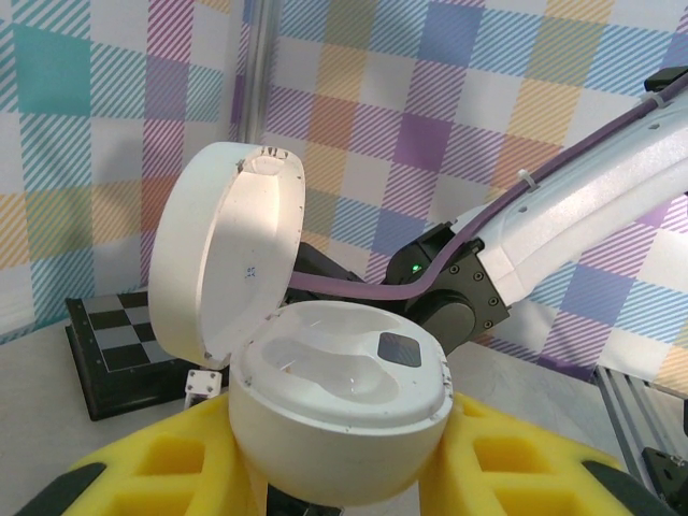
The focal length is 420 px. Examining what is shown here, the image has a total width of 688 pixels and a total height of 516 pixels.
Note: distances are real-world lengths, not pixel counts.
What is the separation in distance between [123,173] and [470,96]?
0.558m

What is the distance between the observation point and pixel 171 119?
0.662m

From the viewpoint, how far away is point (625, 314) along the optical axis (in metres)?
0.693

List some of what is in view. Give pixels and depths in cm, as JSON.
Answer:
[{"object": "case", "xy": [339, 398], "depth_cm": 6.3}]

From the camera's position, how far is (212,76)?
71.8 centimetres

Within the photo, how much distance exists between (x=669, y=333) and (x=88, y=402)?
82.6 centimetres

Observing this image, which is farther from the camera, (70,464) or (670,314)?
(670,314)

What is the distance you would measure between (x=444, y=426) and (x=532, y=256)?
0.758 ft

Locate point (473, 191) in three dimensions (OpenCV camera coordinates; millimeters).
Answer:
(237, -118, 735)

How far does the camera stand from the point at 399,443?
0.061m

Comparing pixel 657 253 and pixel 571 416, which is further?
pixel 657 253

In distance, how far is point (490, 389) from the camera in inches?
23.32

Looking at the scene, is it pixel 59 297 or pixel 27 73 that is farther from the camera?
pixel 59 297

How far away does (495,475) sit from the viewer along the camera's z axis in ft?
0.189

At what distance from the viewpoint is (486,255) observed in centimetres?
26.5

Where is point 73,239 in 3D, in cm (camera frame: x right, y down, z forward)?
(-35.2, -2.7, 55.8)

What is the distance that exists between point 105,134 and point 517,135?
620 mm

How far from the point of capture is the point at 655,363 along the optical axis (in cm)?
69.3
